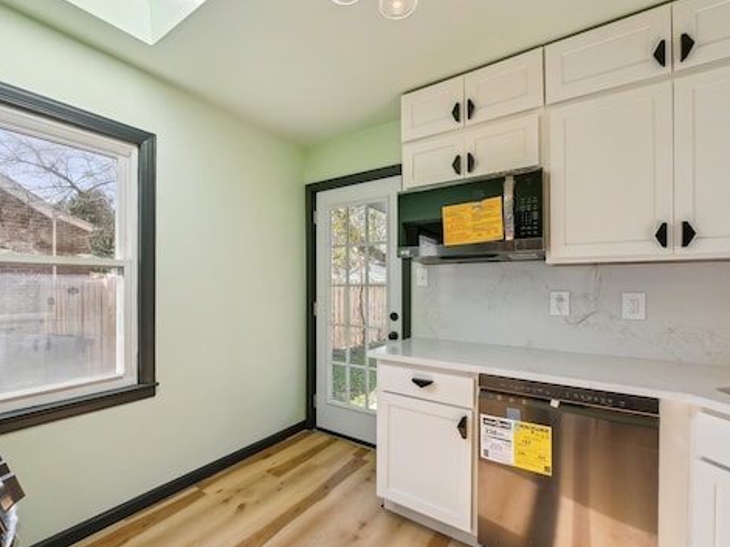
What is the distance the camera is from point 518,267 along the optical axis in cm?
223

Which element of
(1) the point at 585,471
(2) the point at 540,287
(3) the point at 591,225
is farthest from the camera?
(2) the point at 540,287

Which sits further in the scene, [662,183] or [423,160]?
[423,160]

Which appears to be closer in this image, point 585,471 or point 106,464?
point 585,471

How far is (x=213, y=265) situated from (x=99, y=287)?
2.19 ft

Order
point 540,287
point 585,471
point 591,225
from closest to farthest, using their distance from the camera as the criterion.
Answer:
1. point 585,471
2. point 591,225
3. point 540,287

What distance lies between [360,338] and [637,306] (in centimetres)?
172

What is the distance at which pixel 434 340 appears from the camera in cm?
245

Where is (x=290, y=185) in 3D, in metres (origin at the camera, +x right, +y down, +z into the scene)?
(-0.63, -0.73, 3.03)

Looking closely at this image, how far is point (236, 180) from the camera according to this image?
2553 mm

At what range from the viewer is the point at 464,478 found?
1780 mm

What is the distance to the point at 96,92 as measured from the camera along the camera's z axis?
71.0 inches

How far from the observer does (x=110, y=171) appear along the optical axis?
192 centimetres

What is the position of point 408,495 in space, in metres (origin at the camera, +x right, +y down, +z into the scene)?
(0.21, 1.14, 1.93)

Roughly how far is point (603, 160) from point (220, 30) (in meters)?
1.86

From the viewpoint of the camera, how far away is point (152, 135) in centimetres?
204

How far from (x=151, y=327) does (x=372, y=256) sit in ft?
5.15

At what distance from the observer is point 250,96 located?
2296mm

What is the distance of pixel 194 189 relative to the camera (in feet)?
7.46

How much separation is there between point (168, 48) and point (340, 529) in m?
2.60

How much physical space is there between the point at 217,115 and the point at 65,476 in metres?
2.21

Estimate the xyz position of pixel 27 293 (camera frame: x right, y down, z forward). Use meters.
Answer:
(-1.57, 0.09, 1.60)
